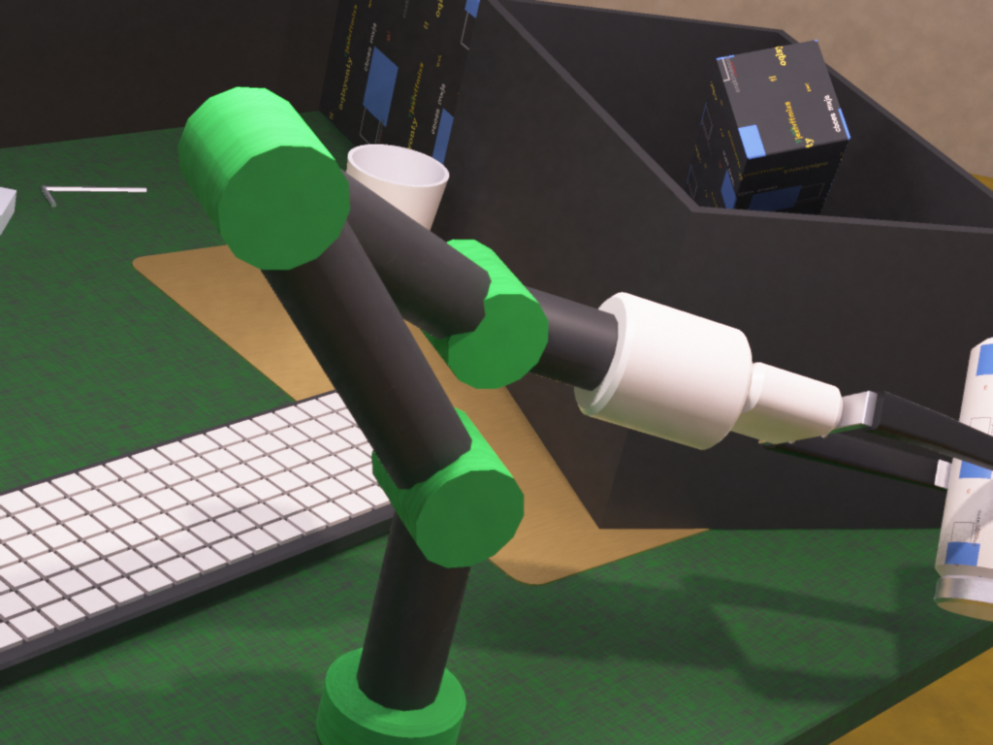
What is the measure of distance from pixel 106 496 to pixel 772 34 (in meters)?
0.692

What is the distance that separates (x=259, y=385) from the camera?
4.025 ft

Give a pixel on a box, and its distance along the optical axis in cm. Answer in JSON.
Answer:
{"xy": [769, 133], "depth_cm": 116.3}

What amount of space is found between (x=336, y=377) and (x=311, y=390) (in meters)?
0.443

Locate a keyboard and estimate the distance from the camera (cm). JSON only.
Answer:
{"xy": [178, 528], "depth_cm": 102.5}

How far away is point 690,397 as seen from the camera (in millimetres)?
930

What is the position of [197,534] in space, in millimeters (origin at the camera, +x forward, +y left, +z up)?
(1024, 166, -90)

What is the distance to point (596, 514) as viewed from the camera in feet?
3.813

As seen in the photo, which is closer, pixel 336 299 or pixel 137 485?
pixel 336 299

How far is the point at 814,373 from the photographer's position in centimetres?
115.2

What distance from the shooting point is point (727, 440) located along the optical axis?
3.795 feet

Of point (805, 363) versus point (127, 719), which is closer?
point (127, 719)

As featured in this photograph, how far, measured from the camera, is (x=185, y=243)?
1395mm

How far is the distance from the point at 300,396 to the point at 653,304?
0.355 meters

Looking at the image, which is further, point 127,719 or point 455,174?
point 455,174

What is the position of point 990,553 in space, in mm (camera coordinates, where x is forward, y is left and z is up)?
(988, -265, -97)

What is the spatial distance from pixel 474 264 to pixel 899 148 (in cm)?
51.8

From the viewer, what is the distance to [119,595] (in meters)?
0.959

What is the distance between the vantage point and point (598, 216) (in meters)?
1.172
